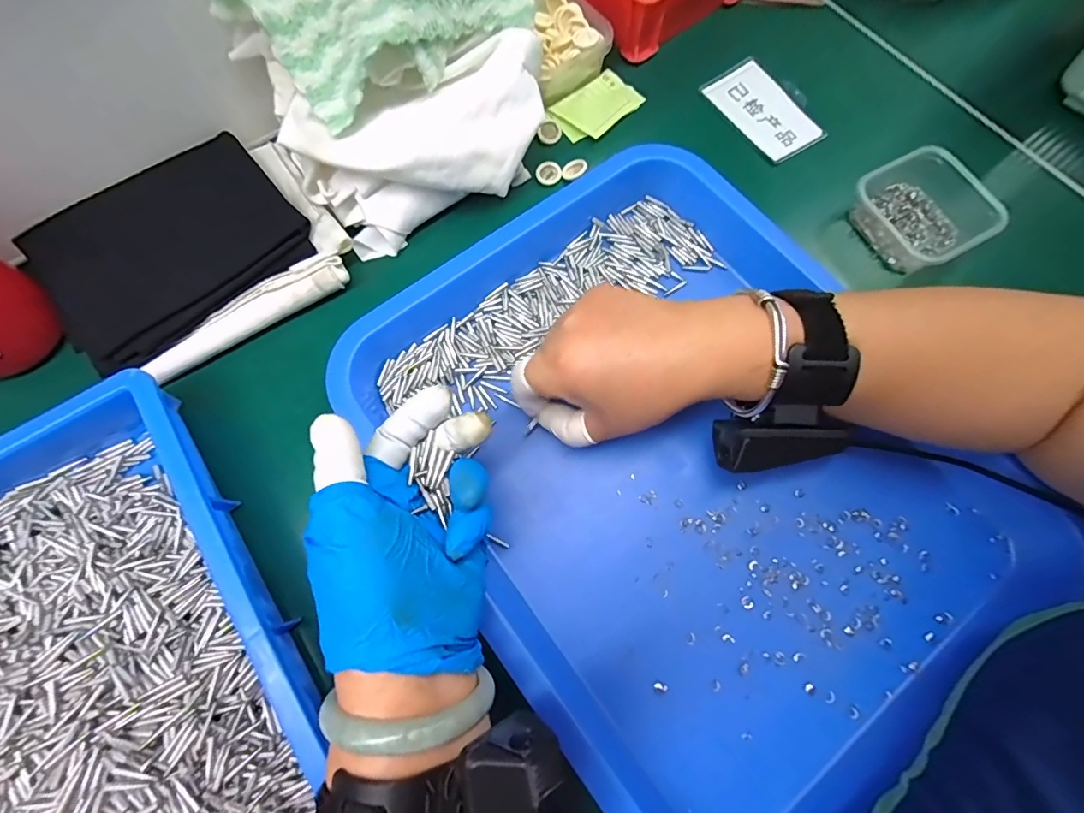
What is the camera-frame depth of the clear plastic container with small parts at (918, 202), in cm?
34.7
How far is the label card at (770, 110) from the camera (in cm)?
39.3
